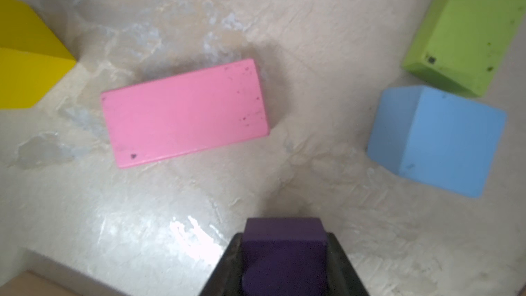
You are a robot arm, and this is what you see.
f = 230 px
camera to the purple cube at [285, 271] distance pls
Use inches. That's 3.4 inches.
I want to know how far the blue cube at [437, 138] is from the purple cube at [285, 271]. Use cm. Close to 7.0 centimeters.
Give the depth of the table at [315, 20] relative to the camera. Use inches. It's 4.1 inches away.
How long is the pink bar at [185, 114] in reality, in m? My estimate is 0.062 meters.
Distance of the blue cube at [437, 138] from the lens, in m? Estimated at 0.079 meters.
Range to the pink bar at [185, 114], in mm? I'd say 91 millimeters.
